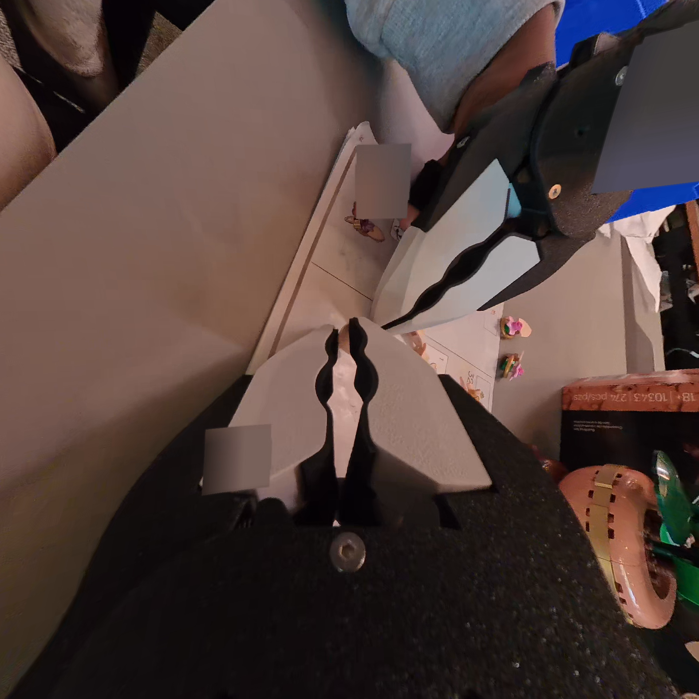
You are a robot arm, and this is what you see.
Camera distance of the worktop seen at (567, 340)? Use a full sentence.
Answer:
From where the picture was taken, the worktop seen at (567, 340) is about 31.6 cm away.
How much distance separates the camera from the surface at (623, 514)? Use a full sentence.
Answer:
The distance from the camera to the surface at (623, 514) comes out to 15.6 cm.
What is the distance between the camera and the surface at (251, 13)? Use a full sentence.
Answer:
The surface at (251, 13) is at a depth of 15.6 cm.
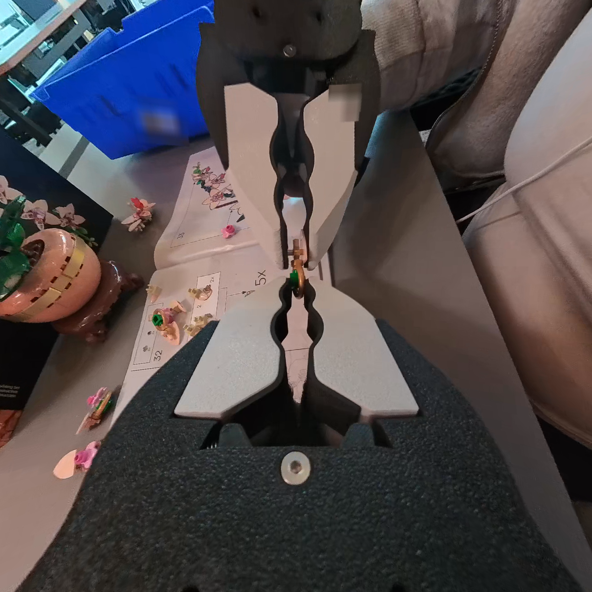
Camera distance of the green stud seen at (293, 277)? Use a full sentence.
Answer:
From where the picture was taken, the green stud seen at (293, 277) is about 12.9 cm away.
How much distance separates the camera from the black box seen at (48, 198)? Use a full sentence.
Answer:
The distance from the camera to the black box seen at (48, 198) comes out to 26.3 cm.
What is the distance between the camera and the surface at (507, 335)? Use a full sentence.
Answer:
The surface at (507, 335) is at a depth of 19.2 cm.
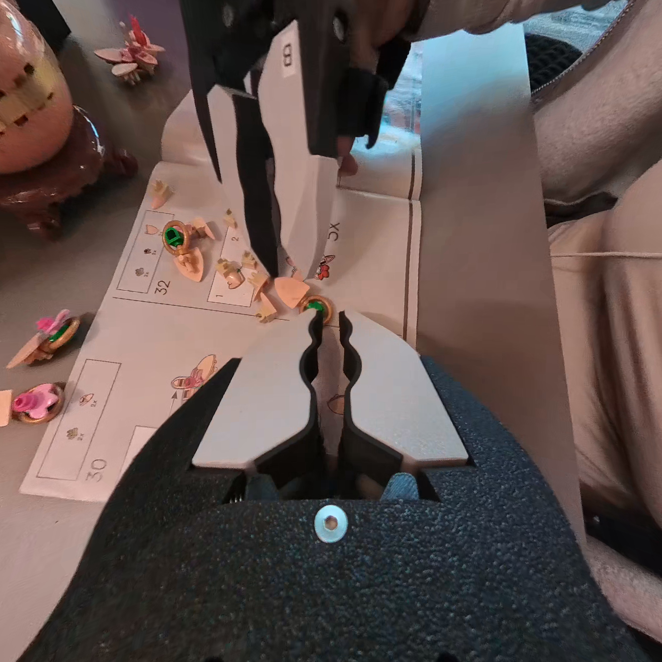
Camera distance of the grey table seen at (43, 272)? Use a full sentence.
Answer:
From where the picture was taken, the grey table seen at (43, 272) is about 15.7 cm away.
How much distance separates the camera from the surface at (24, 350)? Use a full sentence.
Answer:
The distance from the camera to the surface at (24, 350) comes out to 13.7 cm.
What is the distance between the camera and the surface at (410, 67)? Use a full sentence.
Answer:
The surface at (410, 67) is at a depth of 23.6 cm.
